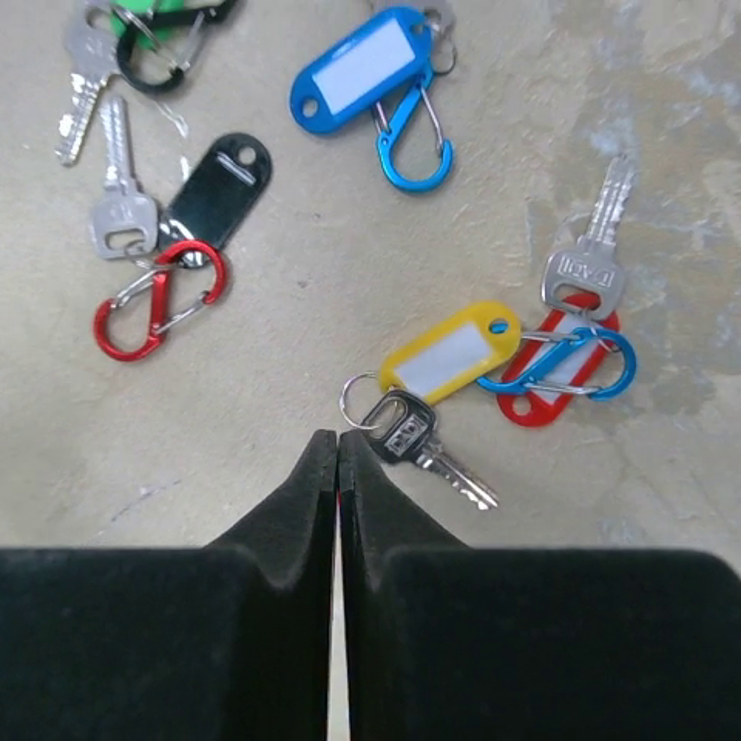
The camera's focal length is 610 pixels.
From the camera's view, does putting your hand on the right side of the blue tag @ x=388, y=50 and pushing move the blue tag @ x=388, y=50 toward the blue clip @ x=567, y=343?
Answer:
No
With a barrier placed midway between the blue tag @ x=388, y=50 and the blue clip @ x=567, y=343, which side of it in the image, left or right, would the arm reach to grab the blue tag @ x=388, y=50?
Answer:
Left
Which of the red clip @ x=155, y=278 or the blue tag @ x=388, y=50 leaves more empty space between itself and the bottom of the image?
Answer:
The blue tag
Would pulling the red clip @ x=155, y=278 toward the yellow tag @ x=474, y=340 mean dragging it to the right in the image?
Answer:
Yes
